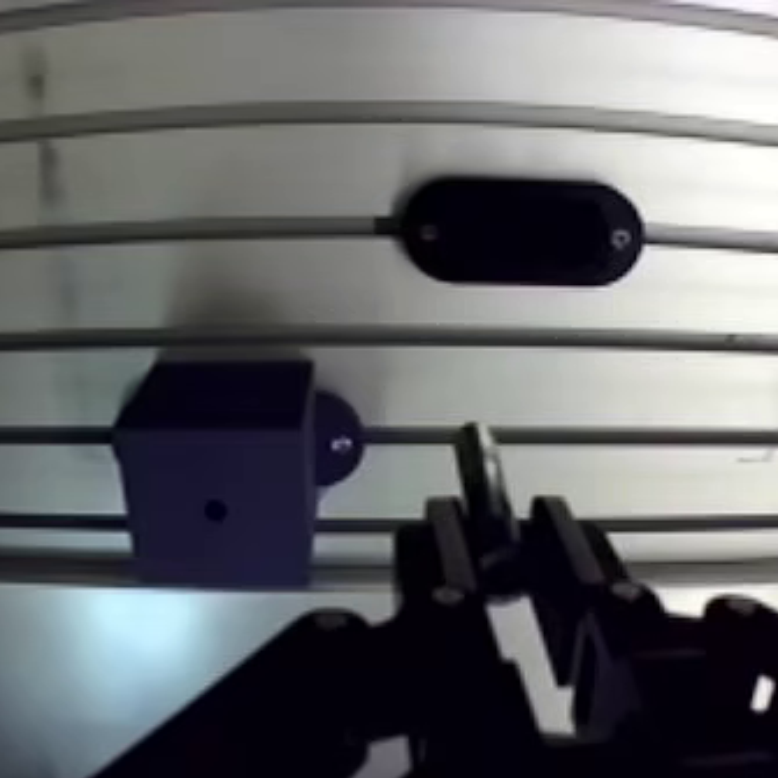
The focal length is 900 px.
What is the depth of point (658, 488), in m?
0.427
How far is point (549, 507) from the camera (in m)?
0.171
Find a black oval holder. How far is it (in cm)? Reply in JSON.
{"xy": [519, 231], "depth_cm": 36.0}
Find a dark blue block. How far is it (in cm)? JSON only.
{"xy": [214, 477], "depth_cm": 35.2}
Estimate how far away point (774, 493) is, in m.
0.426
